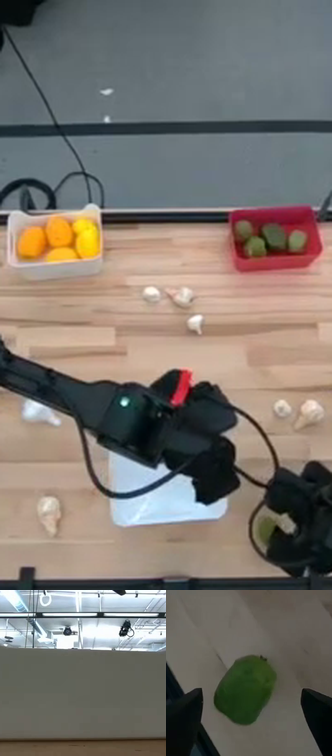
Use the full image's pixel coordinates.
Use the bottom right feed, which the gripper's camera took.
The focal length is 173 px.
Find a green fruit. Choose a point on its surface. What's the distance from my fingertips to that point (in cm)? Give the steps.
Where the fingertips would meet: at (254, 695), depth ~ 10.9 cm
Green fruit: at (245, 689), depth ~ 11.5 cm
Forward = object depth - fingertip depth = 11.5 - 10.9 = 0.6 cm
Right of the fingertips ~ -0.6 cm
Down from the fingertips ~ -0.3 cm
Straight-line distance = sqrt(forward**2 + right**2 + down**2) = sqrt(0.6**2 + (-0.6)**2 + (-0.3)**2) = 0.9 cm
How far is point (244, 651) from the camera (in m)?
0.150
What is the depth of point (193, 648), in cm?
16.8
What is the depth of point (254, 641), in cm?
14.6
